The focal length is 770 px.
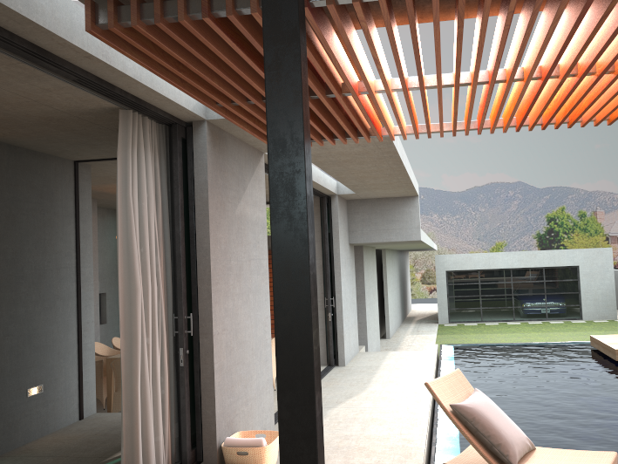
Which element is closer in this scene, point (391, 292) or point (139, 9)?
point (139, 9)

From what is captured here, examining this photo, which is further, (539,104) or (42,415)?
(42,415)

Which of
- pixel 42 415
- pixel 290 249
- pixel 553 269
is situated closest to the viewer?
pixel 290 249

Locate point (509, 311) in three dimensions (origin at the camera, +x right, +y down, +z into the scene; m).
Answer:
(7.98, 3.16, 30.99)

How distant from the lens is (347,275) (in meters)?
15.7

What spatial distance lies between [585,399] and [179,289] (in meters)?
6.49

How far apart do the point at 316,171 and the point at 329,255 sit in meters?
2.66

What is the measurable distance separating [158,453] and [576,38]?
14.4ft

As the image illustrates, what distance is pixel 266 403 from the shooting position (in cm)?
842

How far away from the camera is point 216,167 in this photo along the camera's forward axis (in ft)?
22.9

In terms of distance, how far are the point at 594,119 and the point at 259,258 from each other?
12.1 ft

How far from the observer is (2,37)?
4.00 metres

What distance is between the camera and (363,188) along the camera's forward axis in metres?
13.9

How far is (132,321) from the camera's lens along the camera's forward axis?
19.6 feet

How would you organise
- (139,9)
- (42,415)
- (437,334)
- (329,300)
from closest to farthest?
(139,9), (42,415), (329,300), (437,334)

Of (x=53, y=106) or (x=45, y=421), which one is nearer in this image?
(x=53, y=106)

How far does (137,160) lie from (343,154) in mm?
3613

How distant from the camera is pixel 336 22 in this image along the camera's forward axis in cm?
352

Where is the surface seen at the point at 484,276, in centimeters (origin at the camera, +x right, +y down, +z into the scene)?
(704, 176, 3120)

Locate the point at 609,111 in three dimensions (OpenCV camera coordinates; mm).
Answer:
(2401, -966, 6174)

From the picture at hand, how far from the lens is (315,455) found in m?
2.43

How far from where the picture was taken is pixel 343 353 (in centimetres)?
1472

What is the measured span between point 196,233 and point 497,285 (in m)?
25.9
